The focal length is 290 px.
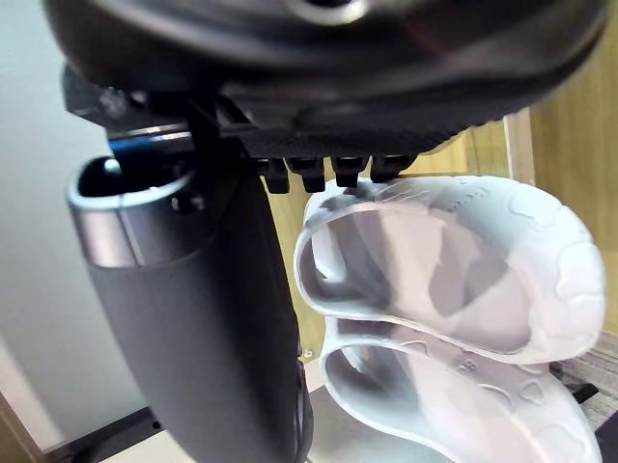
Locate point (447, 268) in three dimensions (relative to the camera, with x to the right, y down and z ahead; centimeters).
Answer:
(4.9, 1.2, 10.8)

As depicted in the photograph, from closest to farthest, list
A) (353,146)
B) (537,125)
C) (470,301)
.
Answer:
(353,146)
(470,301)
(537,125)

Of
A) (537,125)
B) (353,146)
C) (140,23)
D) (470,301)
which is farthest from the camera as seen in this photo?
(537,125)

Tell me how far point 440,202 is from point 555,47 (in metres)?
0.056

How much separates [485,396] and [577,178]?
0.340 ft

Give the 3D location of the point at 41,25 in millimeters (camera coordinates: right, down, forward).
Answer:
(-205, -158, 208)

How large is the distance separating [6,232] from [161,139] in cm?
29.0

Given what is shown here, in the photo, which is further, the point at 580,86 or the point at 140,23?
the point at 580,86

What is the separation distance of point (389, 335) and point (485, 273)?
2.19 inches

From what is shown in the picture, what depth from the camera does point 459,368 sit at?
120mm

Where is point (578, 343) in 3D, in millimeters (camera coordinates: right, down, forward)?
(79, 32, 87)

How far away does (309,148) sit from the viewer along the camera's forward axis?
0.067m

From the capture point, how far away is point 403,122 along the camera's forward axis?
5.5 cm

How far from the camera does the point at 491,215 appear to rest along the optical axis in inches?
3.53

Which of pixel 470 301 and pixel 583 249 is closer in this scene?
pixel 583 249

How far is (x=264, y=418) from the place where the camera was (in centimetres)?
6.4

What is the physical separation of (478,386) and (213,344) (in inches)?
4.53

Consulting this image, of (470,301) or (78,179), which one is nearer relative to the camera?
(78,179)

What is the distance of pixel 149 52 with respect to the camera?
0.043 meters

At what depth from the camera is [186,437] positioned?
63 mm

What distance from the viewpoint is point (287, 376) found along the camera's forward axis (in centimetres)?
7.0

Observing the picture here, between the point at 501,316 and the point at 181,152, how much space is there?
111 millimetres

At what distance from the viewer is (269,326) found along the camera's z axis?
6.2 cm
